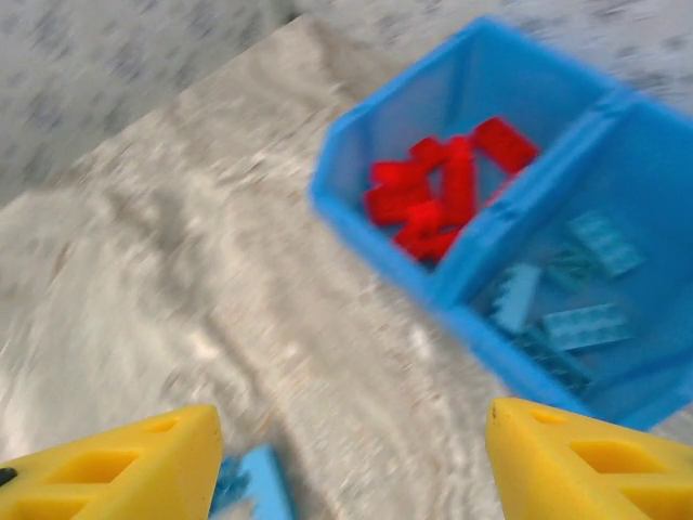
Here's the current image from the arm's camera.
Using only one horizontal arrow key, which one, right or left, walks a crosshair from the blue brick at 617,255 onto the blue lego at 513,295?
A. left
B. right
A

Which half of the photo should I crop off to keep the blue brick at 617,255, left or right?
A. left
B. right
A

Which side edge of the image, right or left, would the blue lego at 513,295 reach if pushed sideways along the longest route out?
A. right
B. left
B

